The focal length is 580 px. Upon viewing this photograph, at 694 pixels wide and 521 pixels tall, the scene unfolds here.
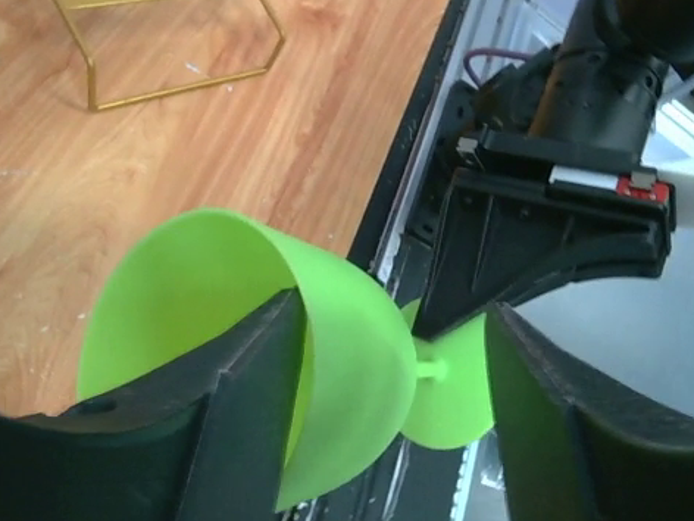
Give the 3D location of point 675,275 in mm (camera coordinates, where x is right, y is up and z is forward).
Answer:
(391, -19, 652)

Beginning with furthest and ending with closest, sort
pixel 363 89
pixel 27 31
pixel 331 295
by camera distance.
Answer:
pixel 363 89
pixel 27 31
pixel 331 295

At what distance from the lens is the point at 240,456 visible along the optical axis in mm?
88

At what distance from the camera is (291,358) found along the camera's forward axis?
0.13m

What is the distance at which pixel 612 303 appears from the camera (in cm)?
58.0

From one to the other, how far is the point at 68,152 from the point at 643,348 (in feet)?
1.84

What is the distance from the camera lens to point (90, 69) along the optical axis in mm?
383

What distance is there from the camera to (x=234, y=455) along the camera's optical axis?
86 millimetres

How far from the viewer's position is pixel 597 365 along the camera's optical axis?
21.59 inches

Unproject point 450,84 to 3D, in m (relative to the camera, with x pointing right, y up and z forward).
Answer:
(0.108, 0.183, 0.585)

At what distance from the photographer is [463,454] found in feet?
1.50

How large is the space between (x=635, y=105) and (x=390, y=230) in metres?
0.27

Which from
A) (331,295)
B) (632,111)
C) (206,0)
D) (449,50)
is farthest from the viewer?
(449,50)

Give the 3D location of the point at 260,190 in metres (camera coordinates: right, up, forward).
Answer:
(-0.067, 0.055, 0.456)

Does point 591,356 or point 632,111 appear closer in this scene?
point 632,111

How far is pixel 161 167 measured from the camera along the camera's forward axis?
0.43 m

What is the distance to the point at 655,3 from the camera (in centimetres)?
22.2

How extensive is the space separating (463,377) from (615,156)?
0.12m

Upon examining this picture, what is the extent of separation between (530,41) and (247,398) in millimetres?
701

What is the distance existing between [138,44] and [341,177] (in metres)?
0.19

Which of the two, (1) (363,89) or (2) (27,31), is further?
(1) (363,89)

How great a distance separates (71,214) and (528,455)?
14.68 inches

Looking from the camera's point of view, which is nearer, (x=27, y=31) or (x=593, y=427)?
(x=593, y=427)
